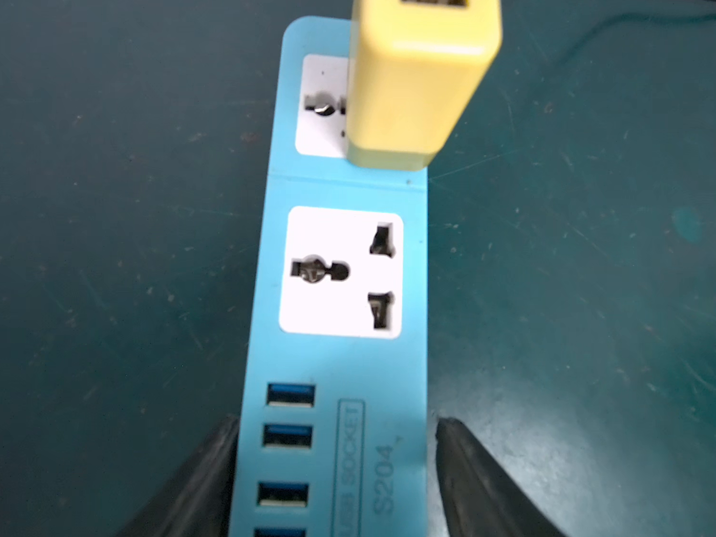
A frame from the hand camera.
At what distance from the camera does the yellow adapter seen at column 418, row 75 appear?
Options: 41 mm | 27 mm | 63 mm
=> 63 mm
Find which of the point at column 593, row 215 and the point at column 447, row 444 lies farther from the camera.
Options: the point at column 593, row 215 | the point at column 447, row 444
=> the point at column 593, row 215
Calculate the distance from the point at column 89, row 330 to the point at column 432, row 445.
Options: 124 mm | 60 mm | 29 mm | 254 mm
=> 124 mm
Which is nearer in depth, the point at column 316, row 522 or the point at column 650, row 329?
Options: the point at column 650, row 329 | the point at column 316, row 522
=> the point at column 316, row 522
